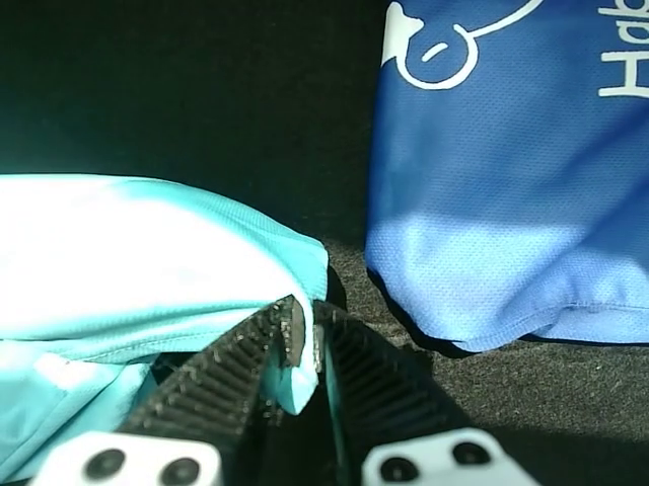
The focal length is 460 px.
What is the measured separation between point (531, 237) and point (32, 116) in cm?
21.2

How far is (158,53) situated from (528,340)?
0.212m

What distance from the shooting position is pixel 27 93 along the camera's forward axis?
0.653 feet

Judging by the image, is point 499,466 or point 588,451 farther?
point 588,451

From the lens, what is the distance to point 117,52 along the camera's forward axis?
197 mm

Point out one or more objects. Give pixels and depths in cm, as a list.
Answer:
- folded dark blue shirt [508, 171]: 17.5 cm

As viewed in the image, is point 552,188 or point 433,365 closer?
point 552,188

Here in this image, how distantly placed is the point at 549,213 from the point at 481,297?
0.133ft

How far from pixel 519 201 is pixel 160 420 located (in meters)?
0.144

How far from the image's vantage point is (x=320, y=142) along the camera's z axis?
0.202 m

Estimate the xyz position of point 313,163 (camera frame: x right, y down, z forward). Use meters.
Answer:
(-0.003, -0.033, 0.203)

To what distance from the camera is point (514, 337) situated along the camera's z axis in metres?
0.176

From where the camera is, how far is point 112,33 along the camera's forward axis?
0.642ft

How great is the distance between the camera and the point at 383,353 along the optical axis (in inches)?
4.17

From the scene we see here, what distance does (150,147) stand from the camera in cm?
20.2

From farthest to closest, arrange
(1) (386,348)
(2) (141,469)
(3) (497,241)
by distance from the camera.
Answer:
(3) (497,241)
(1) (386,348)
(2) (141,469)

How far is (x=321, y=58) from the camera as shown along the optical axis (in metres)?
0.198

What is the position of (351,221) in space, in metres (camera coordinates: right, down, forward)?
(0.014, -0.007, 0.207)
